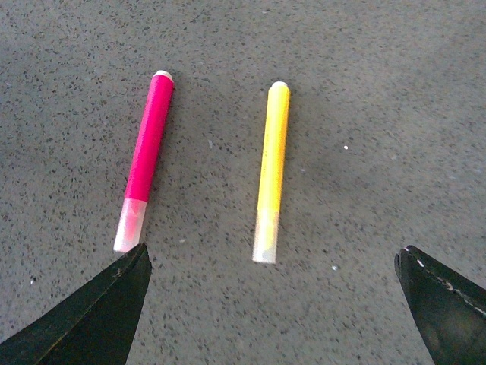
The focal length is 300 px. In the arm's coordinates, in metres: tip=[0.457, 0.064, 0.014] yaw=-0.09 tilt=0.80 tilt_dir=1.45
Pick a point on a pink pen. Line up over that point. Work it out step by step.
Pink pen: at (137, 192)
Spot straight below the gripper: (249, 262)
Error right in the image ≈ -0.075 m
Error up in the image ≈ 0.044 m
Image right, in the arm's axes = (cos(yaw), sin(yaw)) = (cos(-0.09), sin(-0.09)) = (0.996, -0.090)
Image up, in the arm's axes = (-sin(yaw), cos(yaw)) = (0.090, 0.996)
Move = error right * image right + error up * image up = -0.075 * (0.996, -0.090) + 0.044 * (0.090, 0.996) = (-0.071, 0.051) m
Goal = tip + move = (0.457, 0.064) + (-0.071, 0.051) = (0.386, 0.115) m
Length of the move = sqrt((-0.071)^2 + 0.051^2) = 0.087 m
Lined up before moving (within 0.02 m)? 0.087 >= 0.02, so no
